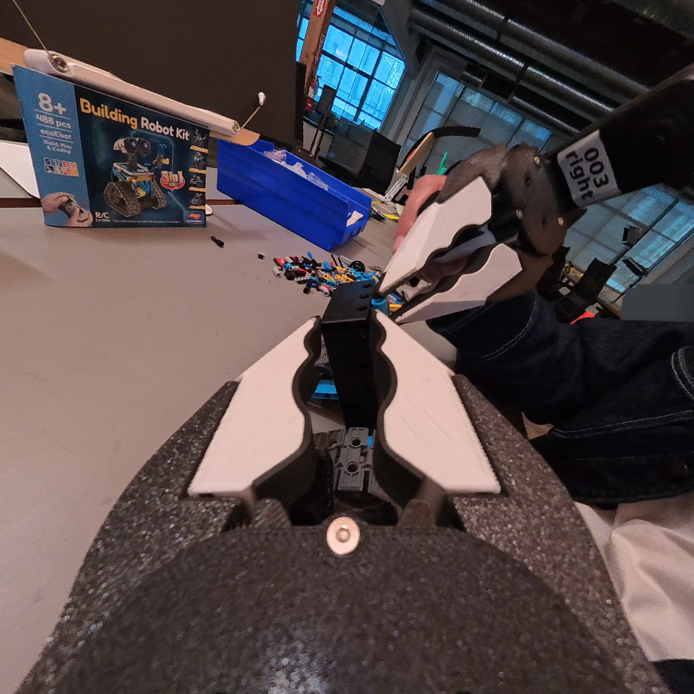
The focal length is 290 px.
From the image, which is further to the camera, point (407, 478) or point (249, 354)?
point (249, 354)

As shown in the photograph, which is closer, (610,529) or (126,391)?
(126,391)

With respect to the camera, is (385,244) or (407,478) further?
(385,244)

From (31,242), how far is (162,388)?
209 mm

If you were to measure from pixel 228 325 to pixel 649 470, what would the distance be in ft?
1.46

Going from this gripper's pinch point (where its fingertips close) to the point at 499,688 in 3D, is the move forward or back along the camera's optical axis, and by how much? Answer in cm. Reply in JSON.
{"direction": "back", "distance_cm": 11.6}

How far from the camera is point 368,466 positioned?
0.14m

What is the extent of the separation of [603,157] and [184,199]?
0.45 metres

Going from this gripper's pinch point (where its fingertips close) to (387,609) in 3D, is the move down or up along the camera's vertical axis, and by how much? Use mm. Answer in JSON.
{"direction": "down", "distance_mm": 53}

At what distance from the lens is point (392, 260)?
6.43 inches

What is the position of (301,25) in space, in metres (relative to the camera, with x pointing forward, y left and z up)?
(4.680, 0.729, 5.162)

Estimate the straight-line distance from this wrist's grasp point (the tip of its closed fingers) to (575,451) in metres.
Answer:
0.36

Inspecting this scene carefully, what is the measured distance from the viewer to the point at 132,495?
0.06 meters

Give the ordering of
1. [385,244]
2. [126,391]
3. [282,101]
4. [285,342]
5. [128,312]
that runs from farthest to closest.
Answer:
[385,244]
[282,101]
[128,312]
[126,391]
[285,342]

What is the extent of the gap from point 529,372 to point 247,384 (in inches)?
14.11

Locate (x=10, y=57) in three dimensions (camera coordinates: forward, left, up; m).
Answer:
(0.241, 0.278, 0.239)

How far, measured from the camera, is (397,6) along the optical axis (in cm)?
441.6

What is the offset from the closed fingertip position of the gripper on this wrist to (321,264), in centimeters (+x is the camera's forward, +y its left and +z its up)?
(35.9, 4.5, 13.1)

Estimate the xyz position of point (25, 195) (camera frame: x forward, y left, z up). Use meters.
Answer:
(0.319, 0.352, 0.166)

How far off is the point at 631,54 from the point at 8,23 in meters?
5.77

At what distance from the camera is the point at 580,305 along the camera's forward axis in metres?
3.21

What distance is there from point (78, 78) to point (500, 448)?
1.424 feet

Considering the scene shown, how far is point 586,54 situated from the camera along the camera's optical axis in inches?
143.72

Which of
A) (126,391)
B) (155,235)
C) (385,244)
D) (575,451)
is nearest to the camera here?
(126,391)

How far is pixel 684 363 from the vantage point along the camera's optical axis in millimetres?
280

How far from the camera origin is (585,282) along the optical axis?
3233mm

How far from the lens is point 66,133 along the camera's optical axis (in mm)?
273
